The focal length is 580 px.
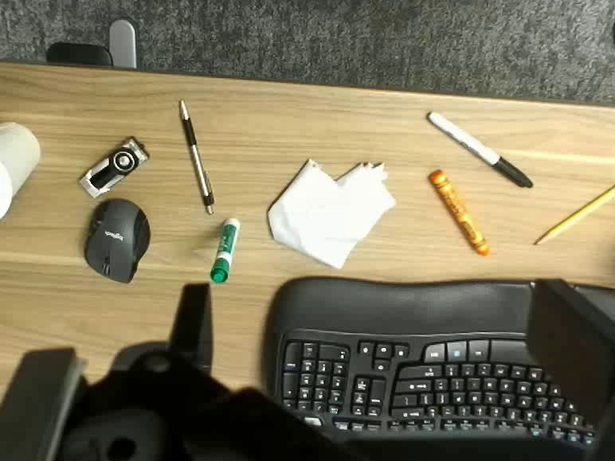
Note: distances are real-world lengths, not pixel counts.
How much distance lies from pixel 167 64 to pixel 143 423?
1.347 m

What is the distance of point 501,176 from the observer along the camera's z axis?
2.131 ft

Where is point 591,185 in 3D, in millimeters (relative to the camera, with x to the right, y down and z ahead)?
(305, -48, 653)

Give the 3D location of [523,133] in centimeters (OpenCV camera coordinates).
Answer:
(22.5, -10.1, 63.0)

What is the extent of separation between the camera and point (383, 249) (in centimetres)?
68.8

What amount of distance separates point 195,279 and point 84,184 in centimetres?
17.2

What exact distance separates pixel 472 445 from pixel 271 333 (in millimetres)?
644

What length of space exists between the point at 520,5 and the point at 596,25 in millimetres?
172

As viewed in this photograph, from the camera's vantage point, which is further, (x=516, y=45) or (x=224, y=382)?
(x=516, y=45)

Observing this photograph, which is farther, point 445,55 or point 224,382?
point 445,55

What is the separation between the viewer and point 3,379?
77.9 centimetres

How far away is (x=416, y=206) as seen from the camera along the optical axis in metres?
0.665

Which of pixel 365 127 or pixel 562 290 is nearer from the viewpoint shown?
pixel 562 290

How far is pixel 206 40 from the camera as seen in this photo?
1.330 m

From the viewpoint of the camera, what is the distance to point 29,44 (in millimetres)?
1333

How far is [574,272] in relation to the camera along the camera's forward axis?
698 millimetres

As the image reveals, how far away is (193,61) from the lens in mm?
1350

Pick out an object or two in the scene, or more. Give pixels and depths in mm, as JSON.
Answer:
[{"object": "black mouse", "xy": [117, 239], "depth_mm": 637}, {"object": "desk", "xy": [77, 105], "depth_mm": 611}, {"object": "yellow pencil", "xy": [614, 189], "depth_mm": 654}, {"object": "white cup", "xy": [14, 152], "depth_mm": 563}, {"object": "rumpled pale cloth", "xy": [327, 216], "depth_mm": 661}, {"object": "slim white-and-black pen", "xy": [479, 147], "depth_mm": 629}]
